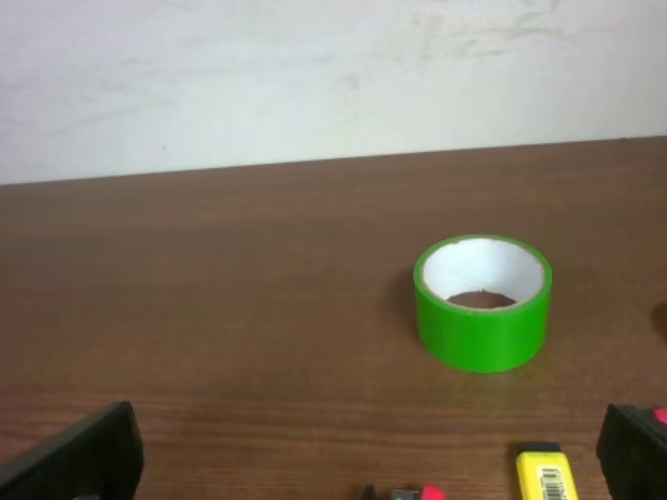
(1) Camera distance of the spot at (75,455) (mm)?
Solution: The spot at (75,455) sits about 78 millimetres away.
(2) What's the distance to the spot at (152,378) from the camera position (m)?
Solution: Depth: 0.351 metres.
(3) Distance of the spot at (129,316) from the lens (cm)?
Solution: About 41.7 centimetres.
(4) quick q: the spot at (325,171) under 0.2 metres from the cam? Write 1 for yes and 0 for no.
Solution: 0
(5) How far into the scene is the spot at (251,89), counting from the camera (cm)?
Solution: Depth: 59.6 centimetres.
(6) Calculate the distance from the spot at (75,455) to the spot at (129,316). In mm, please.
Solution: They're about 365 millimetres apart.
